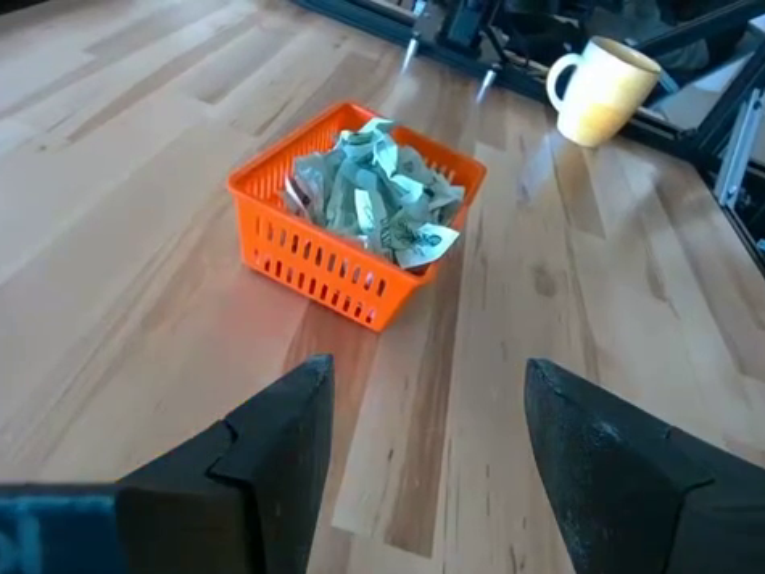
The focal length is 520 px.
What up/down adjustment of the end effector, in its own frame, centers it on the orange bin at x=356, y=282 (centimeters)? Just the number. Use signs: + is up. -3.1
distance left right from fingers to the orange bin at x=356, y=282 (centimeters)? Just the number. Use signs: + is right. -2.8
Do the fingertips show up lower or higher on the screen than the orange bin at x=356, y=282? lower
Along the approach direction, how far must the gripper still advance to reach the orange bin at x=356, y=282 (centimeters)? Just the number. 15.9
